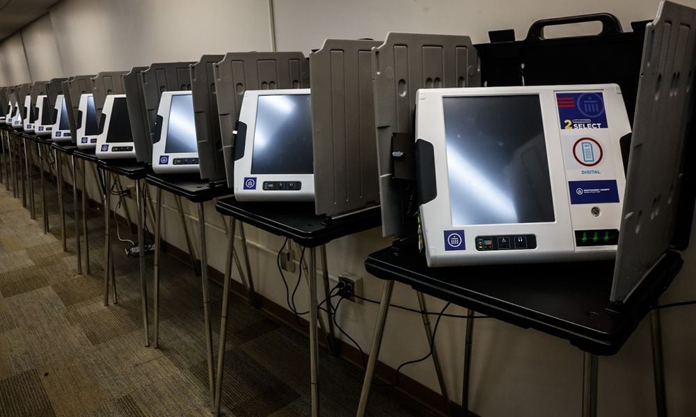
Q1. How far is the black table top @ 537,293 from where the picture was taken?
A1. 1.28 meters

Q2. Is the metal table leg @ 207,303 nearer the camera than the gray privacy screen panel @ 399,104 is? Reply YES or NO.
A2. NO

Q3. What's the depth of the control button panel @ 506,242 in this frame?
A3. 1.36 meters

